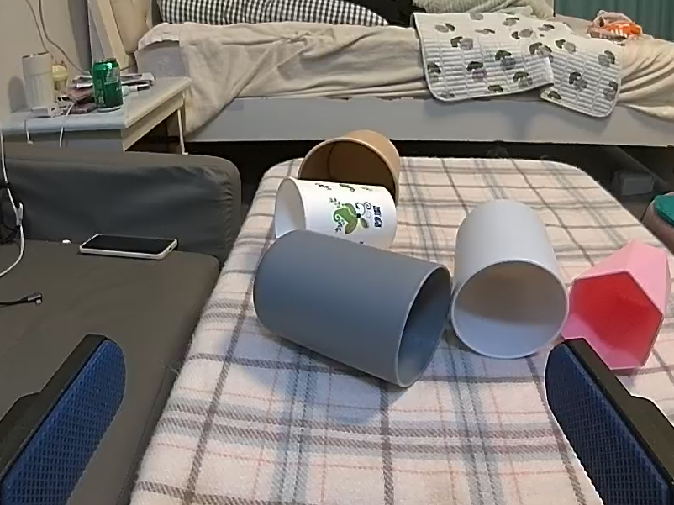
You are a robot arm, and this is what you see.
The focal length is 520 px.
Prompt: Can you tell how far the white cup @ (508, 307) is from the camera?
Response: Estimated at 30.2cm.

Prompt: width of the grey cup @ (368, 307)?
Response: Best guess: 6.5cm.

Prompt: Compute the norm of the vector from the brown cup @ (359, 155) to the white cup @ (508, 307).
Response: Roughly 19.5cm.

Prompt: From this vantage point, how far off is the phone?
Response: Maybe 83.8cm.

